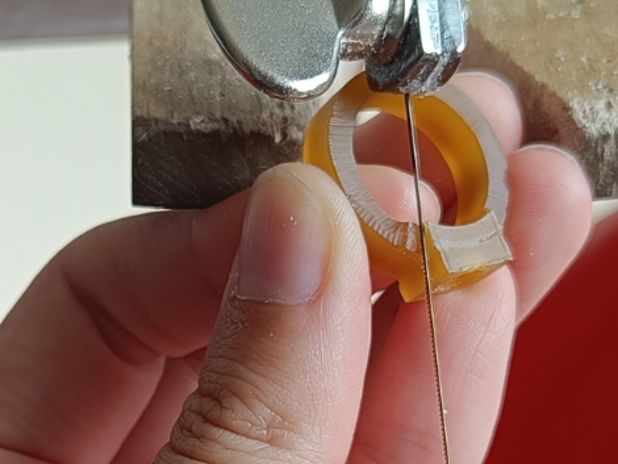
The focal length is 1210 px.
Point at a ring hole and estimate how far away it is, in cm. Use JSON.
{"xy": [397, 158], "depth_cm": 16.5}
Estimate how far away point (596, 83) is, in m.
0.150
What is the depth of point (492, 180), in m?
0.149
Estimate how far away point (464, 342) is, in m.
0.151
